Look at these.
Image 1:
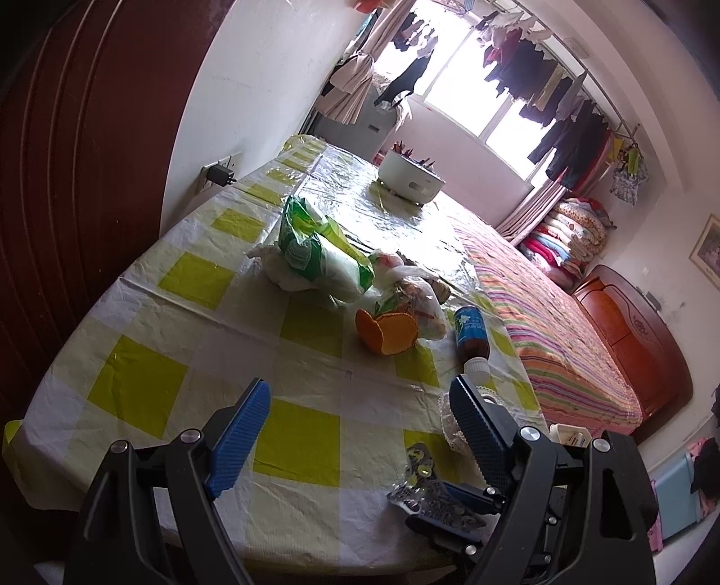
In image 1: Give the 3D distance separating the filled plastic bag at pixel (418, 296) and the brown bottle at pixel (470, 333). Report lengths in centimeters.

Approximately 9.5 centimetres

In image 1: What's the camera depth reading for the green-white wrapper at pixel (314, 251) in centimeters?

Approximately 21.1 centimetres

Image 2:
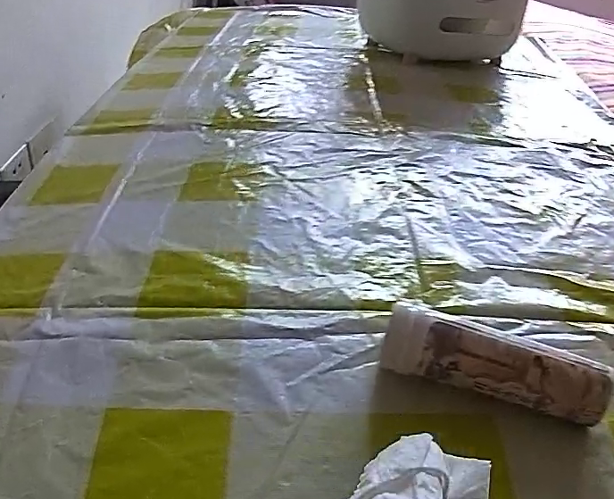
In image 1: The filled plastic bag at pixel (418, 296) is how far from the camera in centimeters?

Approximately 28.5 centimetres

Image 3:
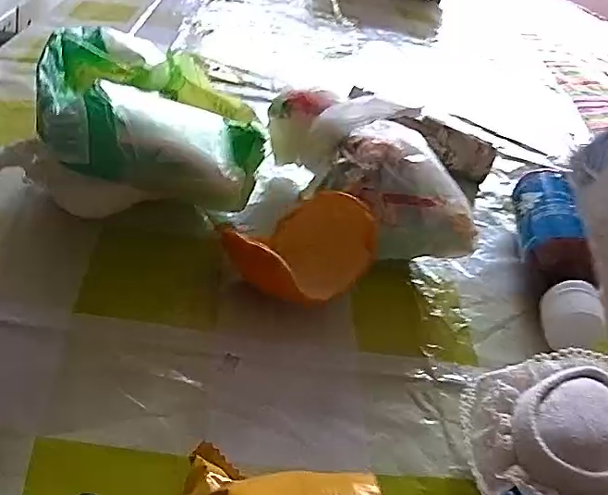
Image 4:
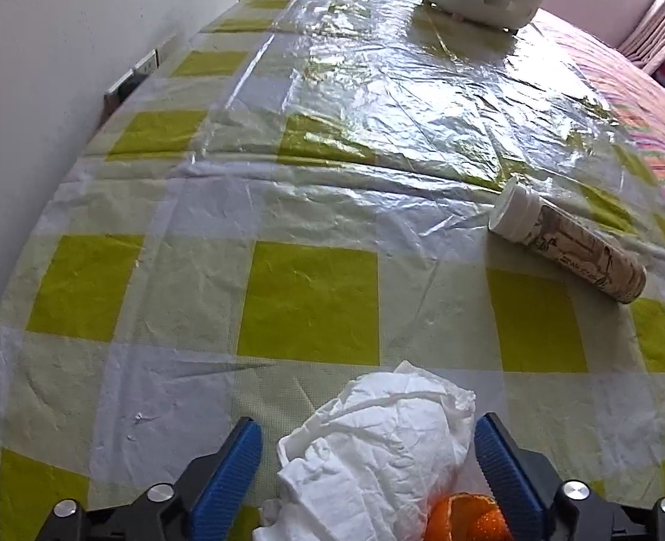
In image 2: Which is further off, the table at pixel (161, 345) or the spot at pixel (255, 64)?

The spot at pixel (255, 64)

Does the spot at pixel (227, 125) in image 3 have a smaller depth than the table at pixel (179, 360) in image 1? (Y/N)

N

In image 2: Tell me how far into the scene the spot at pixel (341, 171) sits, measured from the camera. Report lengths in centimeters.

Approximately 39.5 centimetres

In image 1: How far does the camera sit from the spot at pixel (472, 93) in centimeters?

Approximately 203.3 centimetres

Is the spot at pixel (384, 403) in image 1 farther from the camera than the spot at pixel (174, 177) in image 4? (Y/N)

Y

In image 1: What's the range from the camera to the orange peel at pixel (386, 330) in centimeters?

Approximately 25.4 centimetres

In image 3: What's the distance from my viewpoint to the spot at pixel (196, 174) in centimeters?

Approximately 22.6 centimetres

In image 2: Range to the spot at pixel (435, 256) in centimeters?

Approximately 31.5 centimetres

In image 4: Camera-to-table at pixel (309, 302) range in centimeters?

Approximately 15.2 centimetres

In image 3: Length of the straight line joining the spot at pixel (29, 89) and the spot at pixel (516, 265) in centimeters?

Approximately 32.1 centimetres

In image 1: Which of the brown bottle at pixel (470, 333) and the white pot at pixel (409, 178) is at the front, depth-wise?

The brown bottle

